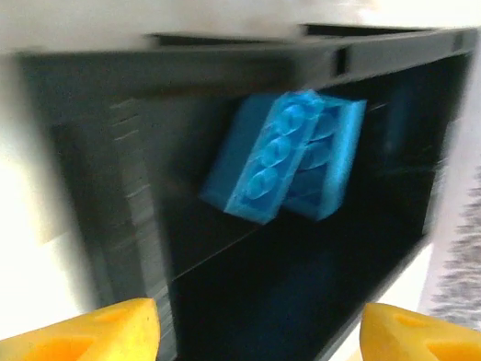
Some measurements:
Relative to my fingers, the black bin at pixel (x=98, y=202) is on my left.
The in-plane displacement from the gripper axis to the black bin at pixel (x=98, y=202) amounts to 1.7 in to the left and 1.0 in up.
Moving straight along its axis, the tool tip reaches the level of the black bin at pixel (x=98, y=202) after 0.6 in.
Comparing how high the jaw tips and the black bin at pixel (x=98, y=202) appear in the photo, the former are lower.
